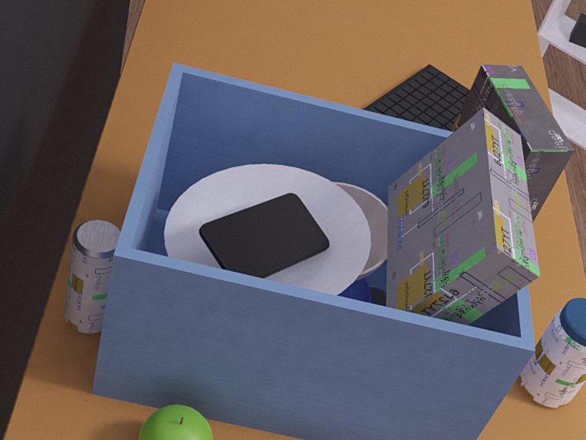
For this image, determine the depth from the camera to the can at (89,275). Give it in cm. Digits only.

101.9

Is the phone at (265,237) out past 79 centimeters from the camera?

Yes

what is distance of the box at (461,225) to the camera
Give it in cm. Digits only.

95.7

